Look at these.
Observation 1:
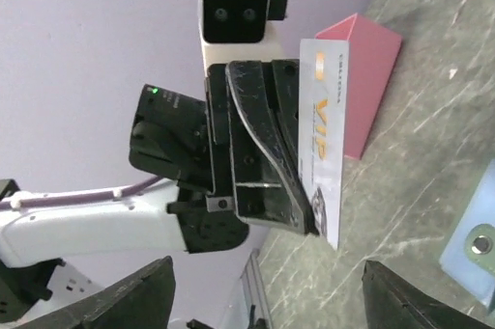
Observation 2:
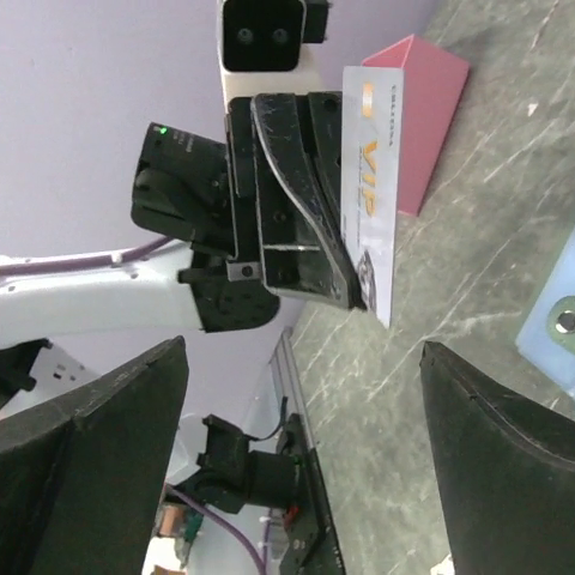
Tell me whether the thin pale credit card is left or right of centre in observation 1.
Right.
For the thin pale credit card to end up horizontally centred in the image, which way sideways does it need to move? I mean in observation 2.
Left.
